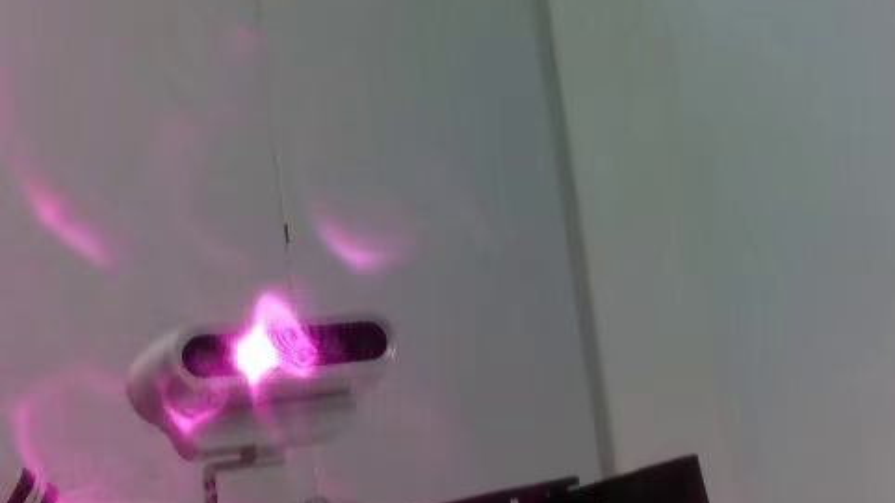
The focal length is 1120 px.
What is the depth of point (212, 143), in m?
1.337
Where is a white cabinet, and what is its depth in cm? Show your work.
Position in the image: (372, 145)
Edge pixels: (278, 149), (556, 114)
Apparent size = √((556 - 278)² + (149 - 114)²) = 280 px
Actual size ≈ 34.1 cm
Distance from the camera = focal length × actual size / apparent size = 1120 × 34.1 / 280 = 136.4 cm
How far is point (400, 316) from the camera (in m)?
1.355
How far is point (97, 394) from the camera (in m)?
1.261
